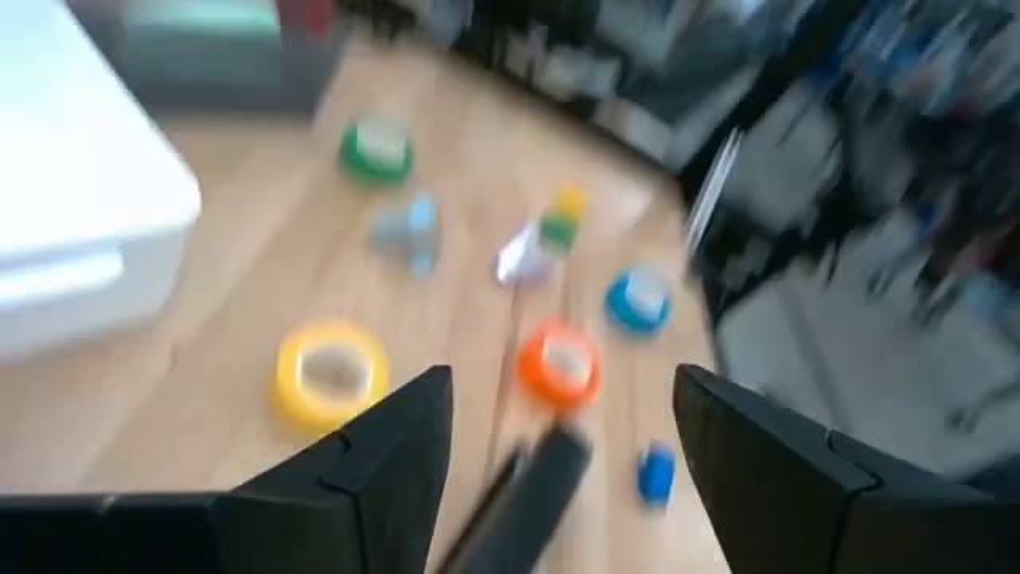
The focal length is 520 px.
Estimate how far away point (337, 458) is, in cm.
6.7
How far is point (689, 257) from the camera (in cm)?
64.5
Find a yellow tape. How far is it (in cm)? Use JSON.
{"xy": [338, 340], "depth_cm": 30.2}
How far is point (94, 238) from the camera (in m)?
0.210
